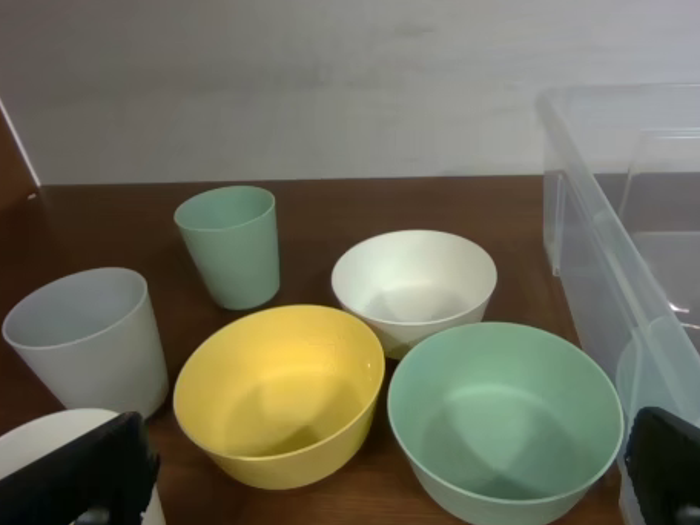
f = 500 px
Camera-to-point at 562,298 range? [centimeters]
approximately 39 centimeters

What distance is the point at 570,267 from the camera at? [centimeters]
approximately 38 centimeters

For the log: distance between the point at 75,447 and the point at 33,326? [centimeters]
approximately 27 centimeters

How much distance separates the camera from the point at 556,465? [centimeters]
approximately 26 centimeters

